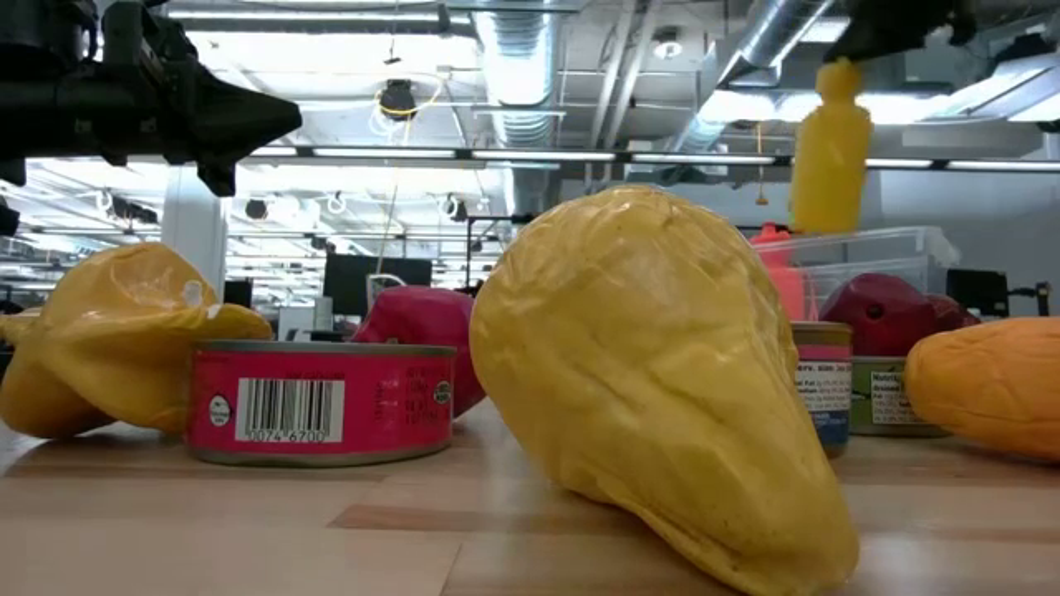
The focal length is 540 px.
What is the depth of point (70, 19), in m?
0.406
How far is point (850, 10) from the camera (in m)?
0.474
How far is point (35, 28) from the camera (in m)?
0.384
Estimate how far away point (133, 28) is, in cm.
33.7
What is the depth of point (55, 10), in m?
0.395
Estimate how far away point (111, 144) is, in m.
0.400
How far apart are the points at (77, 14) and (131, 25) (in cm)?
13.4
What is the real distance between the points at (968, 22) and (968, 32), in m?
0.011
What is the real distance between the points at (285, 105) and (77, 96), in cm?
13.6
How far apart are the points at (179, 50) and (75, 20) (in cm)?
6.9
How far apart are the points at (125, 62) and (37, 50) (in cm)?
12.6
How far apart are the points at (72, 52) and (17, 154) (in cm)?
8.6
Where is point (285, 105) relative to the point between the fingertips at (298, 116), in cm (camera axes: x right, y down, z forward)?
-0.6, -0.5, -1.1
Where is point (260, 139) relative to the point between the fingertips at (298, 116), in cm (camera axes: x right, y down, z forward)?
-2.9, 2.0, -0.4
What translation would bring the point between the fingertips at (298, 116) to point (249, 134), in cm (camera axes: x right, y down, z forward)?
-3.9, 1.6, -0.3
